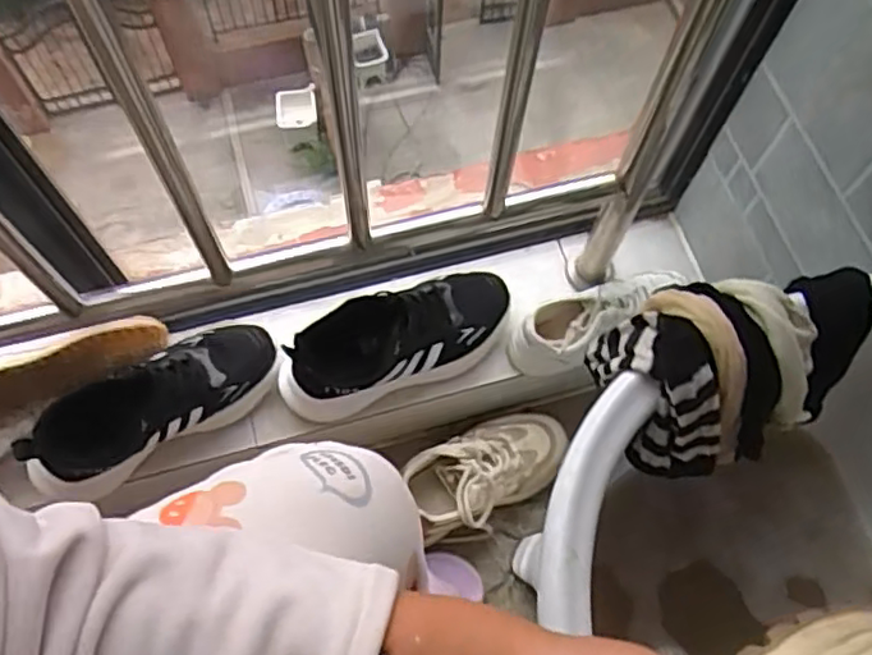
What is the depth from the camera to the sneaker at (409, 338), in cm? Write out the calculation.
Edge pixels: (278, 388), (511, 299)
True size parallel to the image plane ≈ 29.0 cm
Apparent size = √((511 - 278)² + (388 - 299)²) = 249 px
Focal length ≈ 750 px
Depth = focal length × true size / apparent size = 750 × 29.0 / 249 = 87.3 cm
